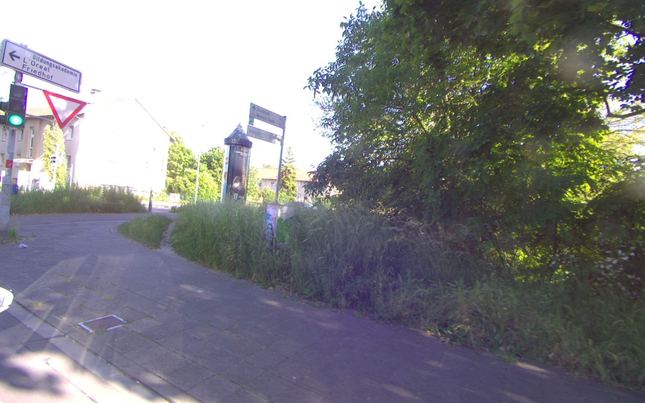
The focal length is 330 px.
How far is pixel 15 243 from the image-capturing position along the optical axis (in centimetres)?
668

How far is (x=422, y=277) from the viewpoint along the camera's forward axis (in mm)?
5750

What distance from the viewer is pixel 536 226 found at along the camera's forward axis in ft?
19.4

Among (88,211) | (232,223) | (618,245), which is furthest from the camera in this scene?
(88,211)

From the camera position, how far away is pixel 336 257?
225 inches

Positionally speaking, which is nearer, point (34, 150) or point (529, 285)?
point (529, 285)

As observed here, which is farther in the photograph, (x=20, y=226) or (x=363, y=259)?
(x=20, y=226)

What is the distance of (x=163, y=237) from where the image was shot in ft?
30.1

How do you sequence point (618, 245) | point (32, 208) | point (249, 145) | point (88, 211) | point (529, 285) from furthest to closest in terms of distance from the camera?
point (249, 145), point (88, 211), point (32, 208), point (618, 245), point (529, 285)

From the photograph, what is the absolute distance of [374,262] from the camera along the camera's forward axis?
534cm

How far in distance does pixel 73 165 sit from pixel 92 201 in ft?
81.6

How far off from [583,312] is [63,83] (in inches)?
417

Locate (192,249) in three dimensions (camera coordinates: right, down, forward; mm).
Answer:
(-2808, 808, 7080)

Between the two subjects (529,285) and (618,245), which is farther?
(618,245)

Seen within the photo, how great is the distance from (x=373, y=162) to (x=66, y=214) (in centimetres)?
1048

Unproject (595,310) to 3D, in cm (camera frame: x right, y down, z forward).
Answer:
(370, 131, 452)

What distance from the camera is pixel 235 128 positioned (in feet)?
66.0

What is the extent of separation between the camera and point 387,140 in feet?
29.0

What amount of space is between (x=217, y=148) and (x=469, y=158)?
3921cm

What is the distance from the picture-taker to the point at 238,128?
20.1m

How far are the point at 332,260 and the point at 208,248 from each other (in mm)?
2695

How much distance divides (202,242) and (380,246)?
369 cm

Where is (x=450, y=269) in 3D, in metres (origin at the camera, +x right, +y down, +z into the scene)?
(2.01, 0.89, 5.23)
